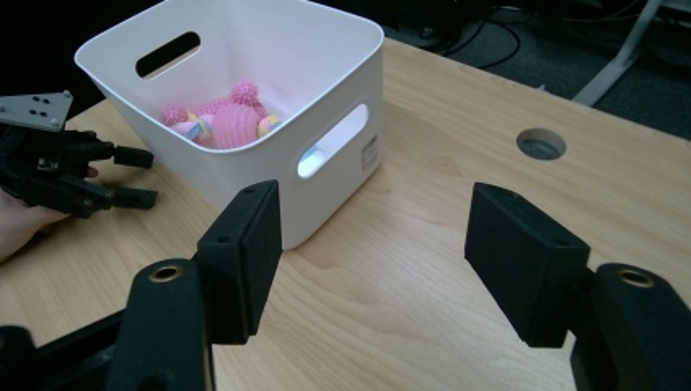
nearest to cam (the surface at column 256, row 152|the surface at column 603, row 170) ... the surface at column 256, row 152
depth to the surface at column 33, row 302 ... 340mm
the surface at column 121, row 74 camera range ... 369mm
